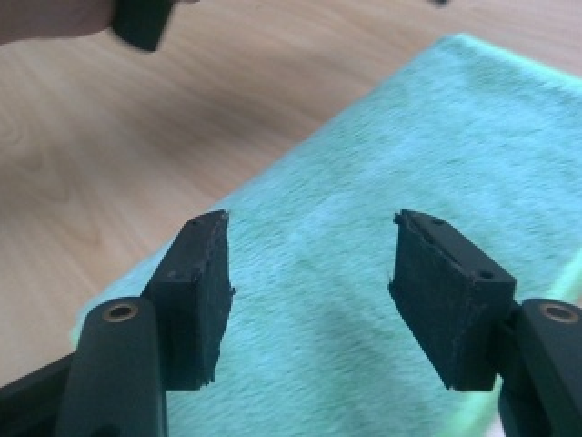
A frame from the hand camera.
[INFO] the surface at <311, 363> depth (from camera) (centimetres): 14.0
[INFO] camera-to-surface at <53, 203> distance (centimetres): 20.5
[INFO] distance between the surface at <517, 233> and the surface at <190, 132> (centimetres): 17.5
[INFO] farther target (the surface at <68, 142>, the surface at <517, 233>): surface at <68, 142>
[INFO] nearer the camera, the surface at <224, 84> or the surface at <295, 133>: surface at <295, 133>
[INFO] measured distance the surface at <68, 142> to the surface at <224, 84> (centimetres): 10.3
